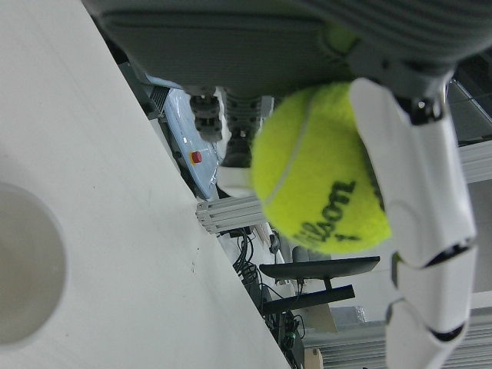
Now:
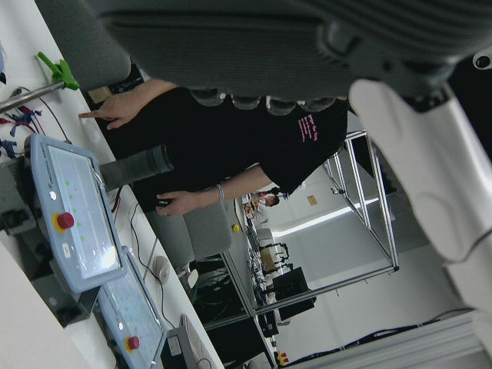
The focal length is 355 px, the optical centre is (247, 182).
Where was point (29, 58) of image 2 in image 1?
out of view
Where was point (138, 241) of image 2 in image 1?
hidden
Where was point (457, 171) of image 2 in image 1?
moved
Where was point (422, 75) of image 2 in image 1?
on the gripper
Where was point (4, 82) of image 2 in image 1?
out of view
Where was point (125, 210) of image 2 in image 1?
hidden
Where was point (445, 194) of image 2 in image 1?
moved
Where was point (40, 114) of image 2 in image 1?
out of view
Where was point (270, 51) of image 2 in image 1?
on the gripper
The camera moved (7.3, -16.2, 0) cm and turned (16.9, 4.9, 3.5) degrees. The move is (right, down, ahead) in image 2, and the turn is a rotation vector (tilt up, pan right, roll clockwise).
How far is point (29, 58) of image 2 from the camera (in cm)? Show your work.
In image 1: out of view, so can't triangulate
Estimated depth ≈ 81.7 cm
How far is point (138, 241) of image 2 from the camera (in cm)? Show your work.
In image 1: hidden, so can't triangulate
Estimated depth ≈ 107.3 cm
